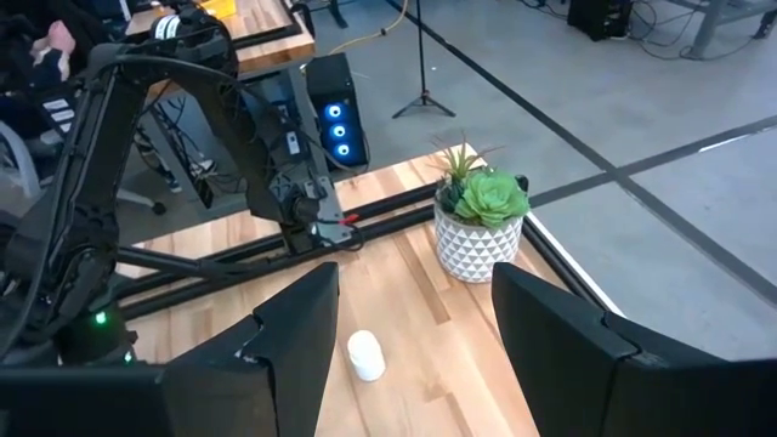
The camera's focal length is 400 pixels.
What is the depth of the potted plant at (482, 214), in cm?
56.6
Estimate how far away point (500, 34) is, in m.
3.492
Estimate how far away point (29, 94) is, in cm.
136.8
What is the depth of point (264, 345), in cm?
6.2
